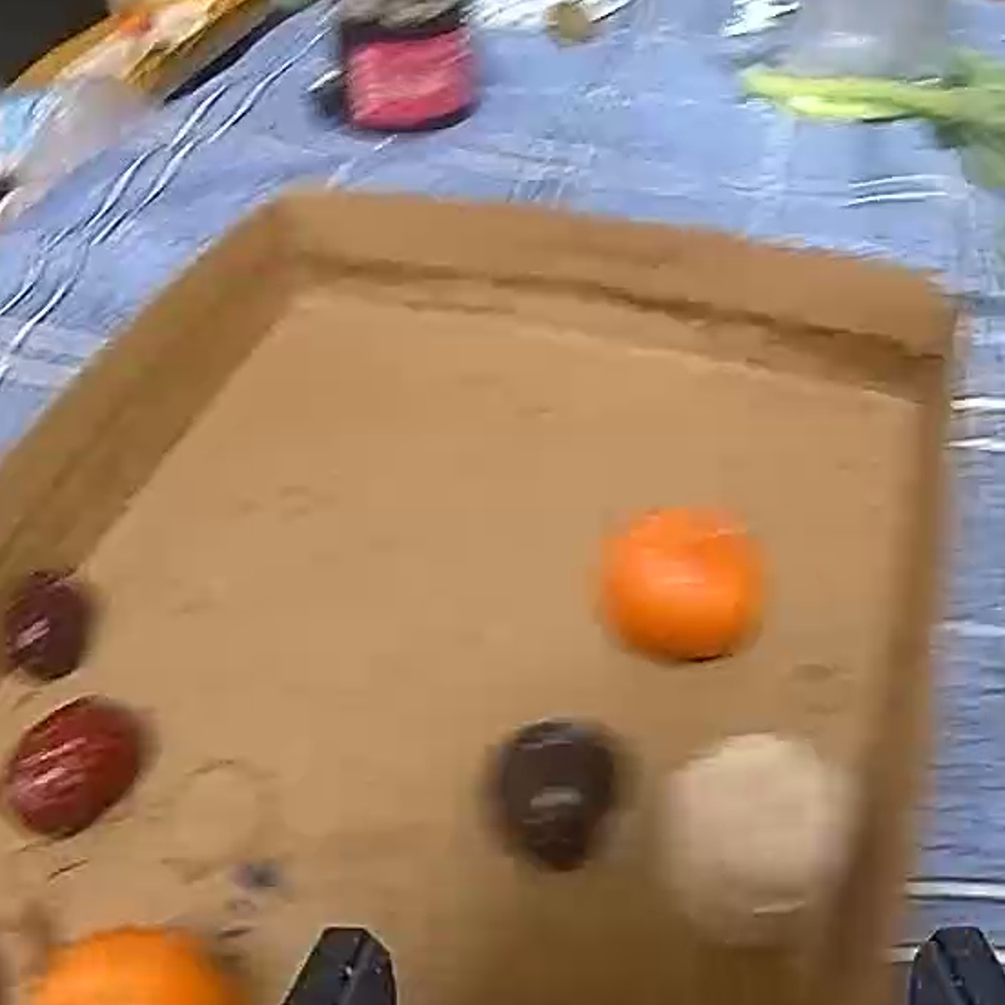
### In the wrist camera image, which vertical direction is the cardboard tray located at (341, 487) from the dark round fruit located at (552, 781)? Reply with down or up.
up

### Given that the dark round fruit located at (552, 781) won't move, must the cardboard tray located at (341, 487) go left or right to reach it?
right

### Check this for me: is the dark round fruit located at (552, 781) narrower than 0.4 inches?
no

